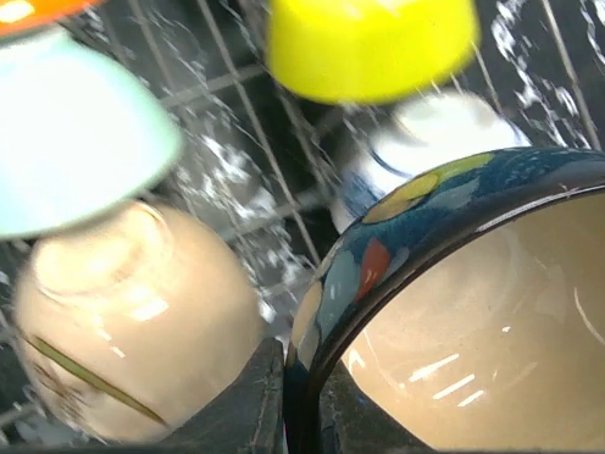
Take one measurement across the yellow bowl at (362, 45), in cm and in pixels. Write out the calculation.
Actual size ≈ 10.3 cm
Edge pixels: (268, 47), (475, 47)
Size in the image = 475 - 268 = 207 px
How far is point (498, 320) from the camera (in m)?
0.163
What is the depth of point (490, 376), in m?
0.168
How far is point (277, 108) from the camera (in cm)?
37.2
